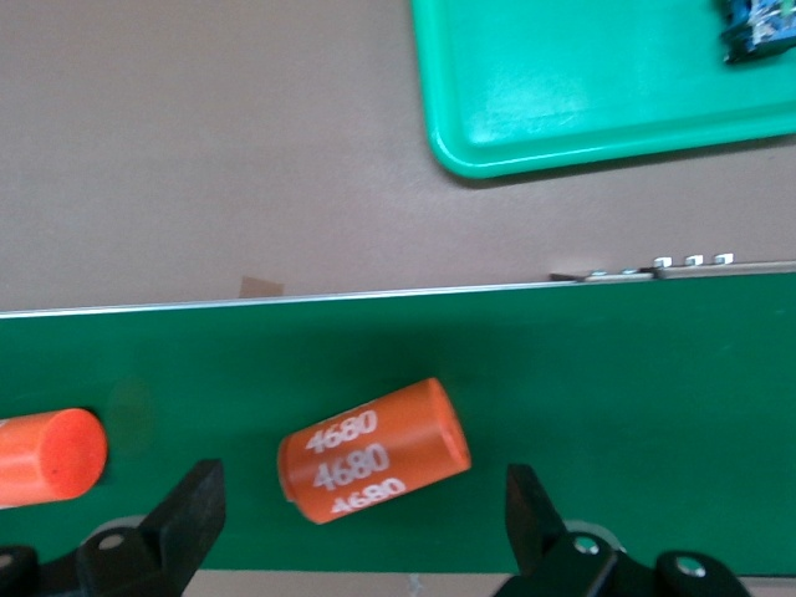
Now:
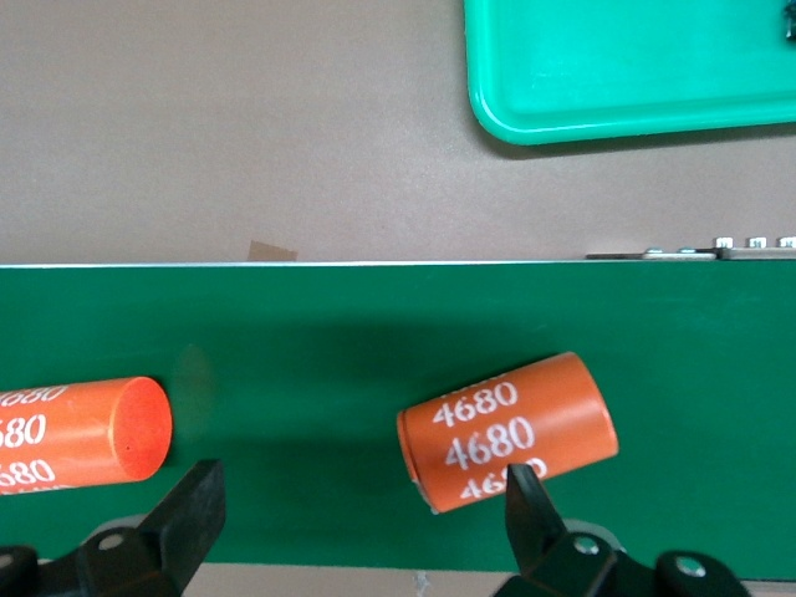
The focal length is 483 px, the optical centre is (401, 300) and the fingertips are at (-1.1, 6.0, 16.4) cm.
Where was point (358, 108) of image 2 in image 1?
[331, 151]
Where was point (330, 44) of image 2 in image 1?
[302, 96]
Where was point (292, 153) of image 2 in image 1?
[275, 195]
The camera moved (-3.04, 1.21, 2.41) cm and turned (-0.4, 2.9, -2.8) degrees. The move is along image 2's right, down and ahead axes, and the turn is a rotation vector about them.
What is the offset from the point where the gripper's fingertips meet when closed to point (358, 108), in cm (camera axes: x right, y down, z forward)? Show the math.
In image 1: (331, 151)
Lens distortion: small
Corrected for the turn = (331, 151) rotated by (0.4, -2.9, 2.8) degrees = (313, 142)
Shift in x = 313 - 358 = -45 px
Pixels from centre = 313 - 401 = -88 px
Depth = (focal length * move right - pixels from centre * move ahead) / shift = (483 * (-3.04) - (-88) * 2.41) / (-45) = (-1468.32 - (-212.08)) / (-45) = -1256.24 / (-45) = 27.9 cm
Right of the camera = (x - centre x) * depth / focal length = (358 - 401) * 27.9 / 483 = -2.5 cm
Down from the camera = (y - centre y) * depth / focal length = (108 - 300) * 27.9 / 483 = -11.1 cm
From the fingertips = (right, down, depth) - fingertips = (-2.5, -11.1, 27.9) - (-1.1, 6.0, 16.4) = (-1.4, -17.1, 11.5) cm
Between the fingers? no
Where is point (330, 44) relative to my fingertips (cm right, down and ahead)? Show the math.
In image 1: (302, 96)
Lens distortion: small
Corrected for the turn = (302, 96) rotated by (0.4, -2.9, 2.8) degrees = (286, 84)
Shift in x = 286 - 330 = -44 px
Pixels from centre = 286 - 401 = -115 px
Depth = (focal length * move right - pixels from centre * move ahead) / shift = (483 * (-3.04) - (-115) * 2.41) / (-44) = (-1468.32 - (-277.15)) / (-44) = -1191.17 / (-44) = 27.1 cm
Right of the camera ~ -4.0 cm
Down from the camera ~ -14.6 cm
From the fingertips = (right, down, depth) - fingertips = (-4.0, -14.6, 27.1) - (-1.1, 6.0, 16.4) = (-2.9, -20.6, 10.7) cm
Between the fingers? no
